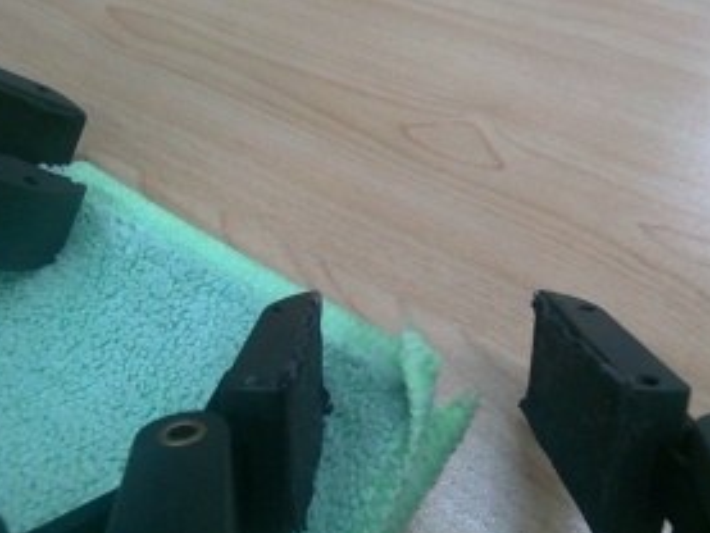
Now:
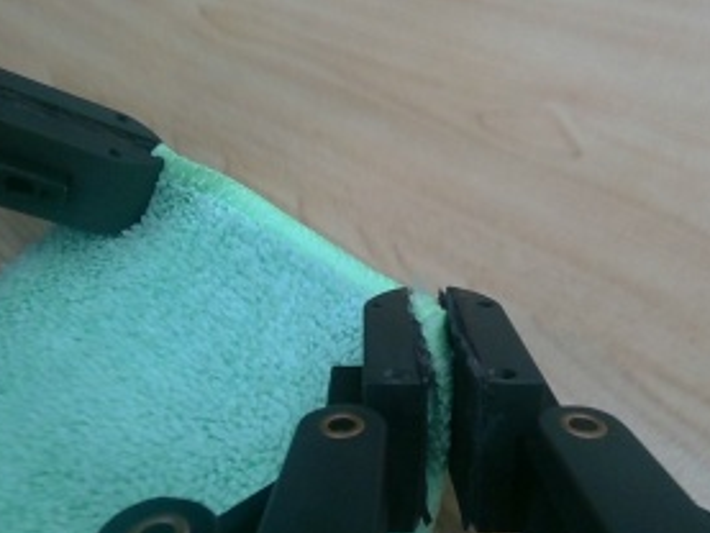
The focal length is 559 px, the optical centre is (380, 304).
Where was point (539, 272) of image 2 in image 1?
[467, 286]
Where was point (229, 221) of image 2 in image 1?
[140, 243]
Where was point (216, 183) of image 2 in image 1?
[131, 198]
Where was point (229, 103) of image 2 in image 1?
[143, 110]
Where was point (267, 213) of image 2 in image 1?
[188, 230]
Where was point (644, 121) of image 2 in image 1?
[561, 134]
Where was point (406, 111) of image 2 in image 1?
[330, 121]
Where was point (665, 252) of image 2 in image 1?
[584, 263]
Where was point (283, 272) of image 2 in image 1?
[199, 294]
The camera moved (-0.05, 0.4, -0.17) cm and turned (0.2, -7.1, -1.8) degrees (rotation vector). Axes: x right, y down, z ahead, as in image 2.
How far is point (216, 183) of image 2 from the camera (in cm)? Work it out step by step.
In image 1: (131, 198)
Lens distortion: small
Corrected for the turn = (131, 198) rotated by (-0.2, 7.1, 1.8) degrees = (213, 198)
Shift in y = 198 - 183 = 15 px
Pixels from centre = 198 - 304 = -106 px
Depth = (focal length * move down - pixels from centre * move ahead) / shift = (559 * 0.4 - (-106) * (-0.17)) / 15 = (223.6 - 18.02) / 15 = 205.58 / 15 = 13.7 cm
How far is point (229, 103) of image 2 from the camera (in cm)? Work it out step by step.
In image 1: (143, 110)
Lens distortion: small
Corrected for the turn = (143, 110) rotated by (-0.2, 7.1, 1.8) degrees = (227, 114)
Shift in y = 114 - 103 = 11 px
Pixels from centre = 114 - 304 = -190 px
Depth = (focal length * move down - pixels from centre * move ahead) / shift = (559 * 0.4 - (-190) * (-0.17)) / 11 = (223.6 - 32.3) / 11 = 191.3 / 11 = 17.4 cm
